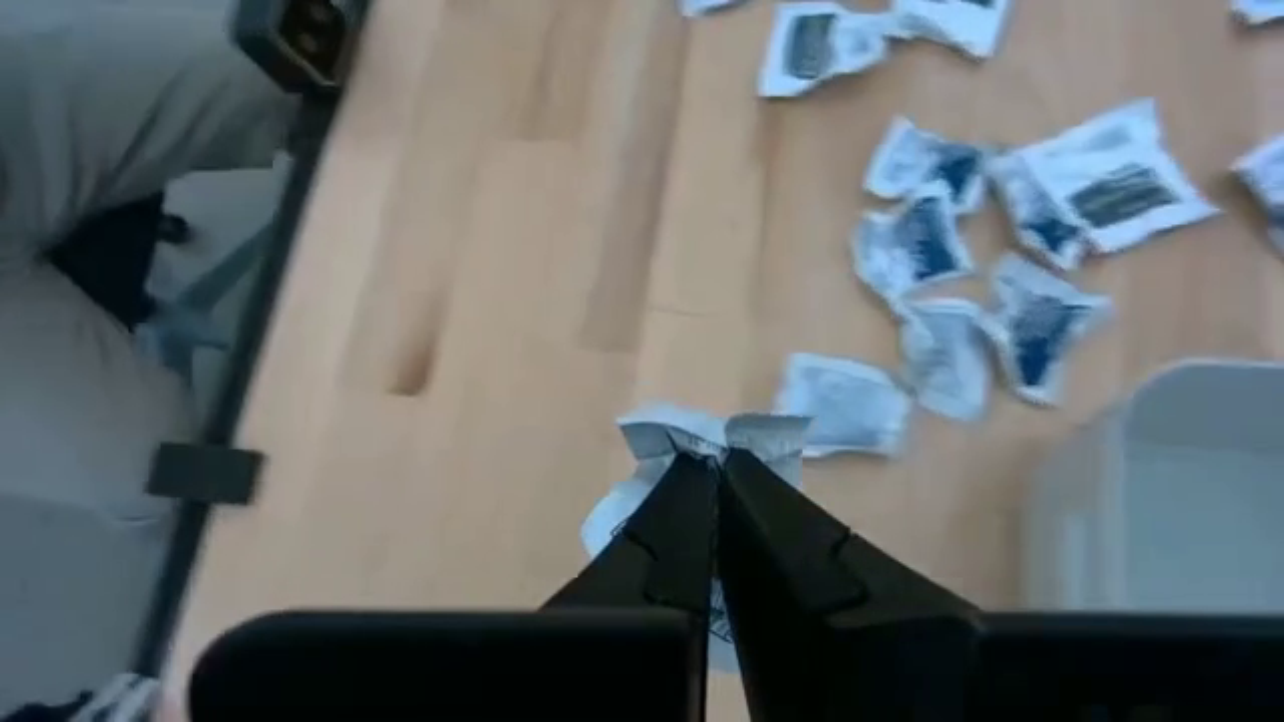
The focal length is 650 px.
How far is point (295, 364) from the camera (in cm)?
30.6
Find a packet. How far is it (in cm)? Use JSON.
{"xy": [835, 390], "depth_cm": 25.1}
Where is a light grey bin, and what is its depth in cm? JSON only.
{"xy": [1156, 494], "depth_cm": 22.7}
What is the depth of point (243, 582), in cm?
28.2
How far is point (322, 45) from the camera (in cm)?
32.4
